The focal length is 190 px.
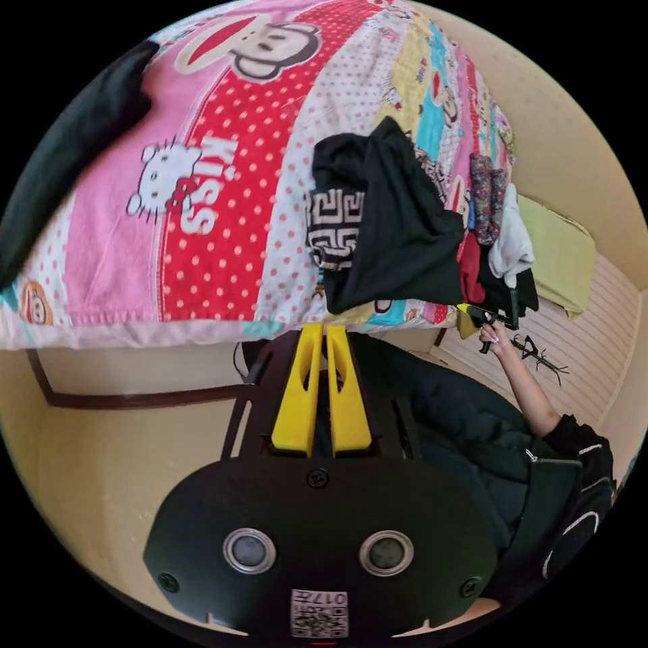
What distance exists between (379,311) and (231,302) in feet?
0.840

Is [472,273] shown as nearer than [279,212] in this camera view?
No

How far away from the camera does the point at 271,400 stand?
7.5cm

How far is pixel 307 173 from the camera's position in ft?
0.550

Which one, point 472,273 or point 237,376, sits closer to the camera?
point 472,273

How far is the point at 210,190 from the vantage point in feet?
0.422

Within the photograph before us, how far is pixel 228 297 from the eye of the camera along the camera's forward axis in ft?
0.607

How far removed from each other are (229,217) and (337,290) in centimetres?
14.7

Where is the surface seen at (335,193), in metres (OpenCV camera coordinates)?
(0.011, -0.152, 0.178)

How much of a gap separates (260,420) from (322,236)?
193 millimetres

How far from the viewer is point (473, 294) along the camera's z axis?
57.2 centimetres

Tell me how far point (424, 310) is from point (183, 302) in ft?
1.632

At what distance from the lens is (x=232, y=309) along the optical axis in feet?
0.641

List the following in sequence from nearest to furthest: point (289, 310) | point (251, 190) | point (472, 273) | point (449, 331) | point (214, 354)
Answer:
point (251, 190), point (289, 310), point (472, 273), point (214, 354), point (449, 331)

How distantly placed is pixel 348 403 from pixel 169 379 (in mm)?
1016

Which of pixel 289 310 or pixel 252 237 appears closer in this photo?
pixel 252 237

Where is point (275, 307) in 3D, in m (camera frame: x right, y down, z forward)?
(-0.061, -0.029, 0.228)

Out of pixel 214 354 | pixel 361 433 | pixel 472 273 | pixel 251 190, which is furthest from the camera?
pixel 214 354

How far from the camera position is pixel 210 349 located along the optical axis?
0.803 meters

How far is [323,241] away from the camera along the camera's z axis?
20.0 centimetres

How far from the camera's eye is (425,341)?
244.7 centimetres

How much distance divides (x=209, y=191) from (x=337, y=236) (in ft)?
0.476

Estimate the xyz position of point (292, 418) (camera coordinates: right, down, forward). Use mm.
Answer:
(-13, 34, 69)
